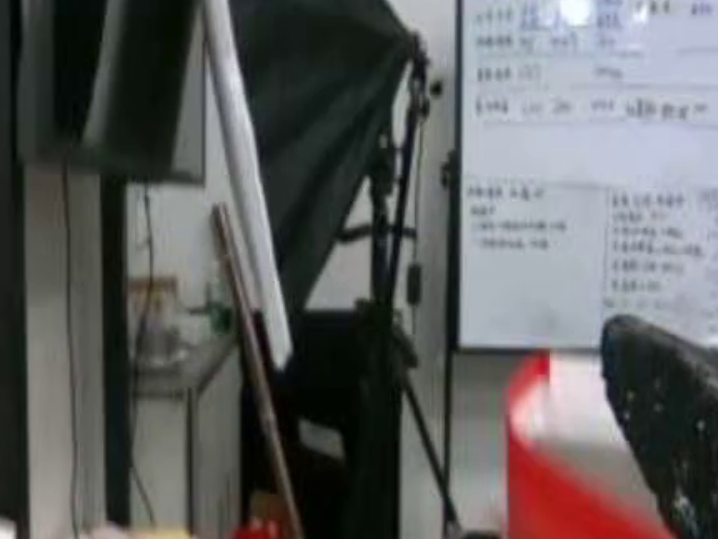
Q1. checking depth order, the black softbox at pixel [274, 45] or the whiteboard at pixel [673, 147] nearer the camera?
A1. black softbox

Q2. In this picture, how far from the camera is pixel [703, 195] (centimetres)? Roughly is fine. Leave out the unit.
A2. 255

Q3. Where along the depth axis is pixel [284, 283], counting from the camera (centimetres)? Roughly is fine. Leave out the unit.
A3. 130

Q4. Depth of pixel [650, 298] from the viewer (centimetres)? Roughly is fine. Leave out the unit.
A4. 258

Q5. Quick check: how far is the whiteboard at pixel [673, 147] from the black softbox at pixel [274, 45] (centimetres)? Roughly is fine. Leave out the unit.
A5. 160

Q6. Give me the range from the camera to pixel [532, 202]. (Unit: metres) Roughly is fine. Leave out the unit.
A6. 2.53

